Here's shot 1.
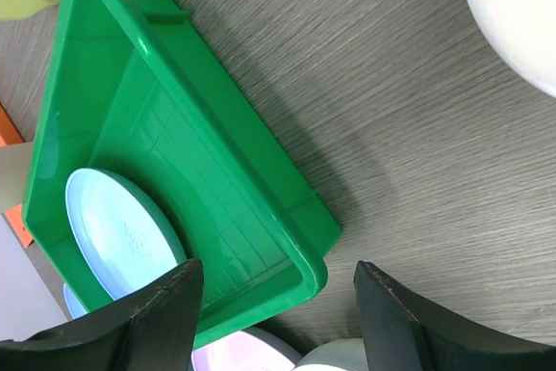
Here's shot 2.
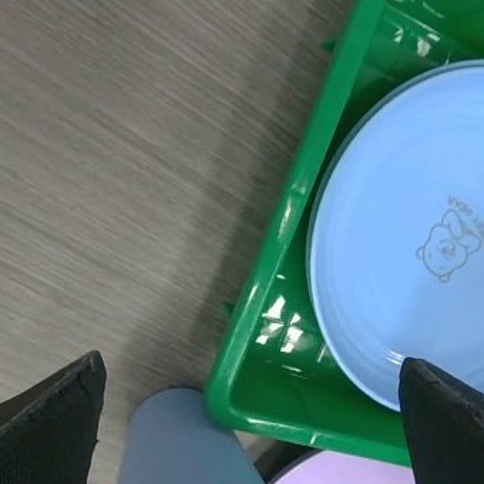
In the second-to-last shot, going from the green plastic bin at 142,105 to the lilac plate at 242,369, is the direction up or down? down
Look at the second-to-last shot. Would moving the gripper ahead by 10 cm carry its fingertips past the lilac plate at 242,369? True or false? true
